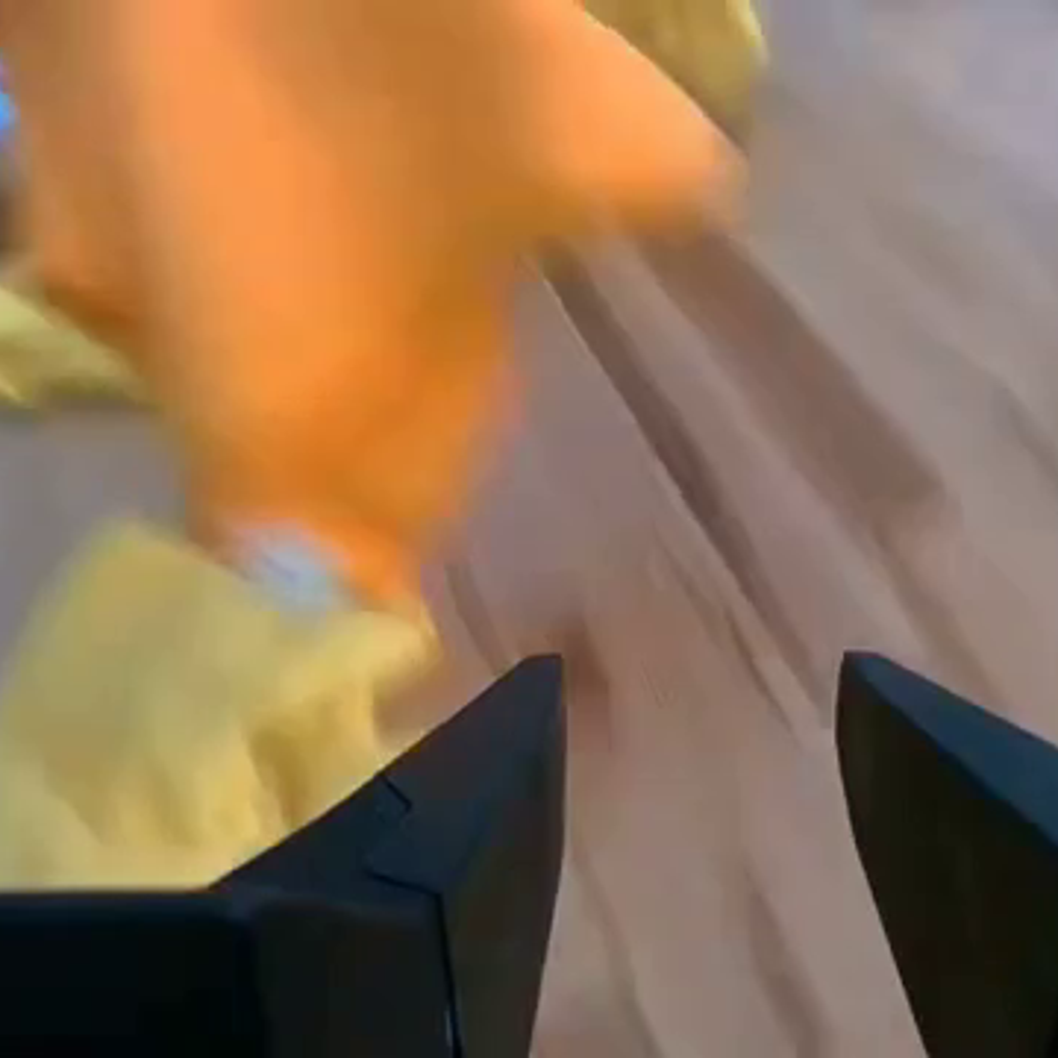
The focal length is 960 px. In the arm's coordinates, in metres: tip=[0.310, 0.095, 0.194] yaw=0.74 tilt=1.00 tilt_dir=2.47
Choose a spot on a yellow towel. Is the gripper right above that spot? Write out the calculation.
Yellow towel: pixel (174, 739)
Where the gripper would land: (841, 1001)
Gap right in the image ≈ -0.196 m
Gap up in the image ≈ 0.075 m
Image right, in the arm's axes = (cos(yaw), sin(yaw)) = (cos(0.74), sin(0.74)) = (0.738, 0.674)
Image up, in the arm's axes = (-sin(yaw), cos(yaw)) = (-0.674, 0.738)
Move = gap right × image right + gap up × image up = -0.196 × (0.738, 0.674) + 0.075 × (-0.674, 0.738) = (-0.195, -0.077) m
New position = tip + move = (0.310, 0.095) + (-0.195, -0.077) = (0.115, 0.018) m
Length of the move = √((-0.195)² + (-0.077)²) = 0.210 m
Lined up (within 0.02 m)? 0.210 ≥ 0.02, so no
